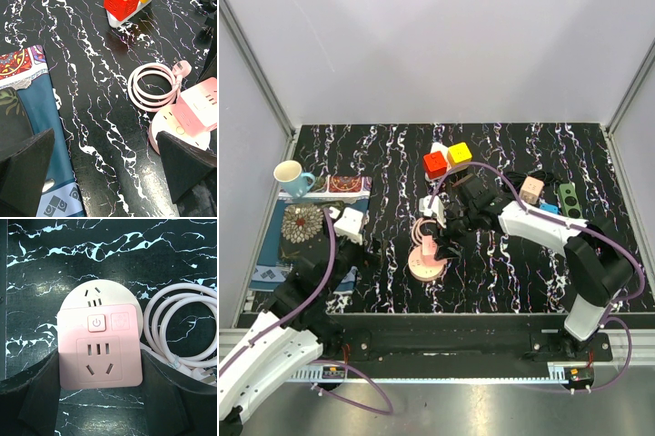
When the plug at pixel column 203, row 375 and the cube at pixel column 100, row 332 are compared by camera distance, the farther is the plug.
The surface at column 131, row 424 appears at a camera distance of 0.225 metres.
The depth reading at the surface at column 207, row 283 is 0.222 metres.
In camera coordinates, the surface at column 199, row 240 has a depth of 0.225 metres.
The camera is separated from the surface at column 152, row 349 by 0.224 metres.
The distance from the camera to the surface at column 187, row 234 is 0.227 metres.
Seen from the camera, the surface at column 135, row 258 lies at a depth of 0.232 metres.
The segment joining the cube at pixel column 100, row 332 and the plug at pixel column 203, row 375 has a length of 0.141 metres.
